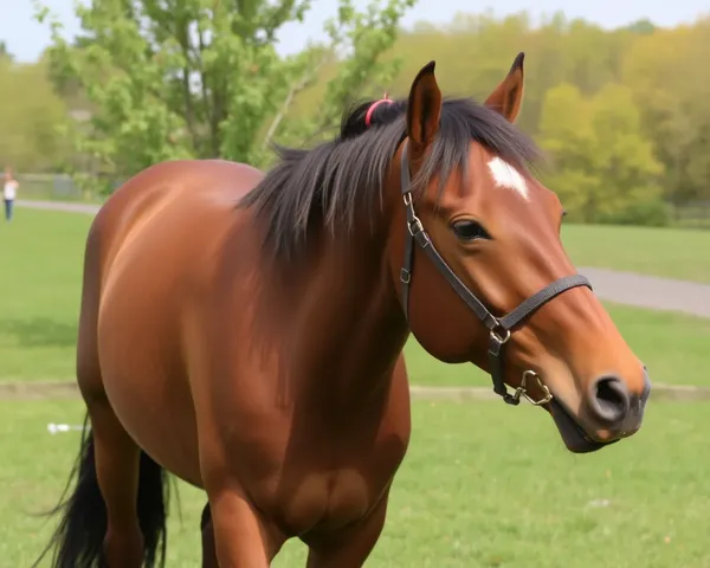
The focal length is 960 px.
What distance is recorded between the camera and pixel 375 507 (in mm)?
2787

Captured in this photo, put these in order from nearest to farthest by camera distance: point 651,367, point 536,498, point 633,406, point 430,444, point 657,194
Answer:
point 633,406 → point 536,498 → point 430,444 → point 651,367 → point 657,194

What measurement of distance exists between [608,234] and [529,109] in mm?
29377

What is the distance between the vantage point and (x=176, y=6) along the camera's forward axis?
1045 cm

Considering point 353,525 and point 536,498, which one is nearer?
point 353,525

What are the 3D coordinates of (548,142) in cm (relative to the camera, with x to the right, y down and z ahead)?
(1209, -883, 5988)

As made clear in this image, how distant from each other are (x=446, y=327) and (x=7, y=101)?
79.8 meters

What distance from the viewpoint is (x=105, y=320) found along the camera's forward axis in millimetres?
3279

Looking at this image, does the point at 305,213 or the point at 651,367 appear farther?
the point at 651,367

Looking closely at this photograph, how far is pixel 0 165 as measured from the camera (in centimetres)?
7819

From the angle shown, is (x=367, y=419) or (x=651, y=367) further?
(x=651, y=367)

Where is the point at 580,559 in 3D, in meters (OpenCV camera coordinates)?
(1.12, 1.37, 4.76)

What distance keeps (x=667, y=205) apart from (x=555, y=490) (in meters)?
52.9

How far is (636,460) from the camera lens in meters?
6.70

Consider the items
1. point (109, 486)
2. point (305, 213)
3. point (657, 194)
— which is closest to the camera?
point (305, 213)

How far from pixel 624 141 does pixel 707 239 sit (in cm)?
2350

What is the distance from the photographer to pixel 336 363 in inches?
100

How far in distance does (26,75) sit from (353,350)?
274ft

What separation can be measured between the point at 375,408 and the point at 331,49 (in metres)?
9.23

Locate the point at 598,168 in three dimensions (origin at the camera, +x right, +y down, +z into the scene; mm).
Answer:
(14812, -7028, 58375)

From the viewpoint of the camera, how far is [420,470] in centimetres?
636

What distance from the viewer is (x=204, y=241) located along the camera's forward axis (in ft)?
9.57

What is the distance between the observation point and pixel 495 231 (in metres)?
2.14
